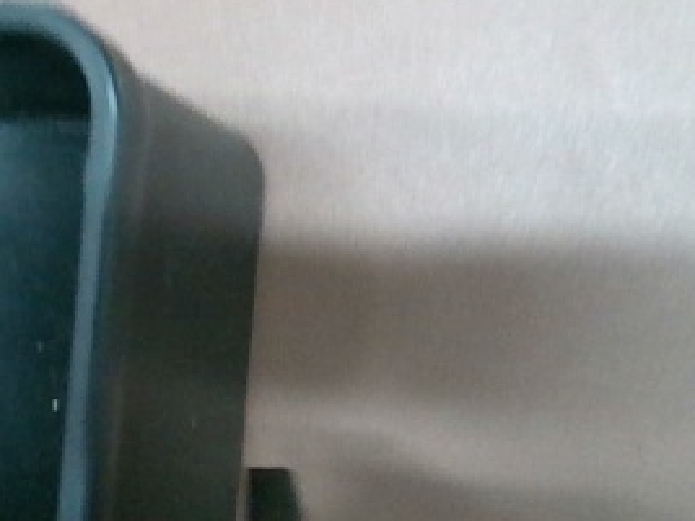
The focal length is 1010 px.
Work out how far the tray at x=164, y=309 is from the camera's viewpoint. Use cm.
I'd estimate 13.9 cm.
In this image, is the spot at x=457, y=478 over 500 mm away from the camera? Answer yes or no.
No
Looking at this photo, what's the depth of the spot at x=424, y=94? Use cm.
It's roughly 21.3 cm from the lens.
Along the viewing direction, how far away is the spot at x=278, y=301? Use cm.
The depth is 22.0 cm.
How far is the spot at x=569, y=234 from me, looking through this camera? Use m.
That's 0.209 m.
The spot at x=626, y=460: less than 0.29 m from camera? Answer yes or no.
Yes
